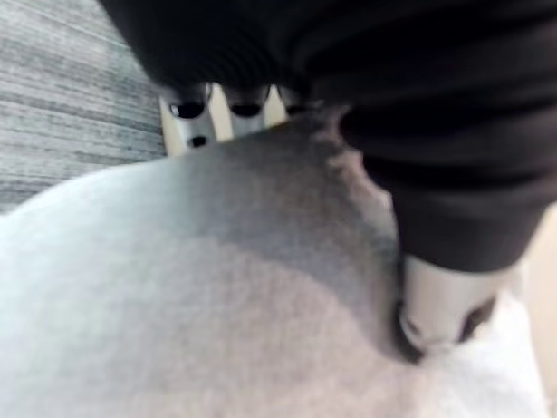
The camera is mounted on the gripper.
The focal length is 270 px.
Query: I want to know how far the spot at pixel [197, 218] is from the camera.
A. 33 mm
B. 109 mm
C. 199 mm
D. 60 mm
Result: B
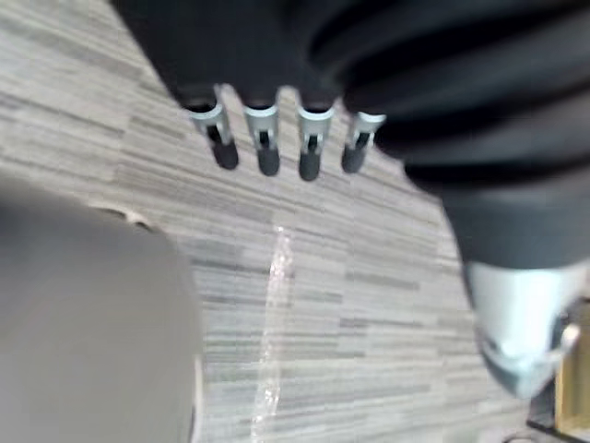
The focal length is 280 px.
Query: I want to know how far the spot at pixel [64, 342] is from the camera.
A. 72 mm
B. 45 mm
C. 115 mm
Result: C
